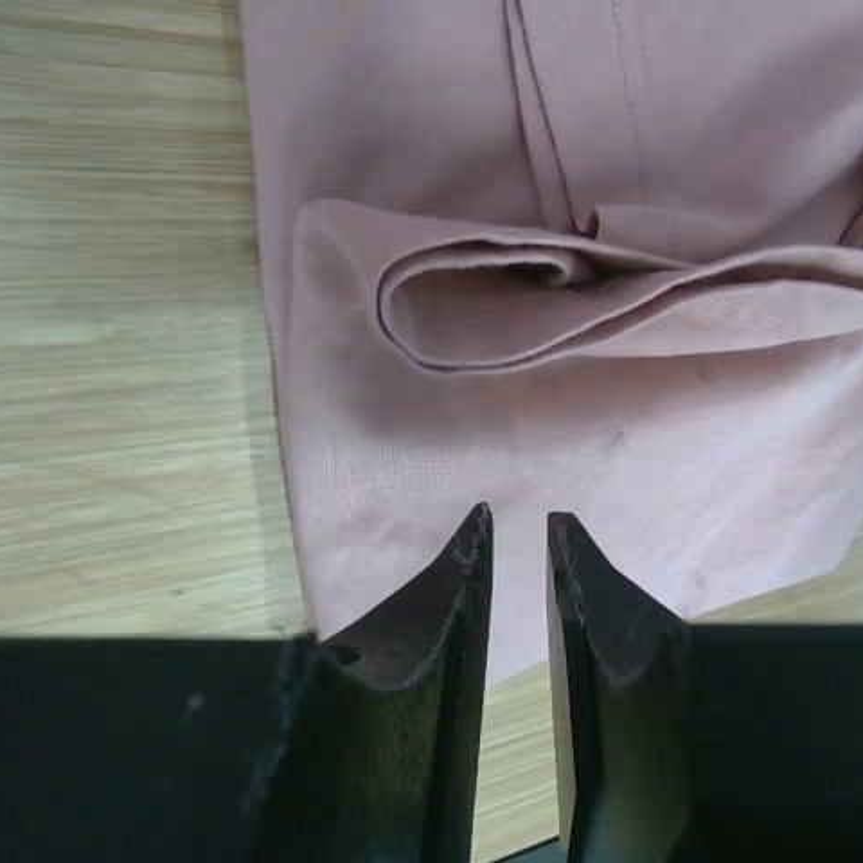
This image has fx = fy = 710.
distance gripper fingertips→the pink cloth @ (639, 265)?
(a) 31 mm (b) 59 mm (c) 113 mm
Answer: (b) 59 mm
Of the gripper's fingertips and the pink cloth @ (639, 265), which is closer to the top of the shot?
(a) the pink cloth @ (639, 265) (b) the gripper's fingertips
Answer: (a) the pink cloth @ (639, 265)
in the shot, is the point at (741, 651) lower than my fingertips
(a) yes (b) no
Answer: (a) yes
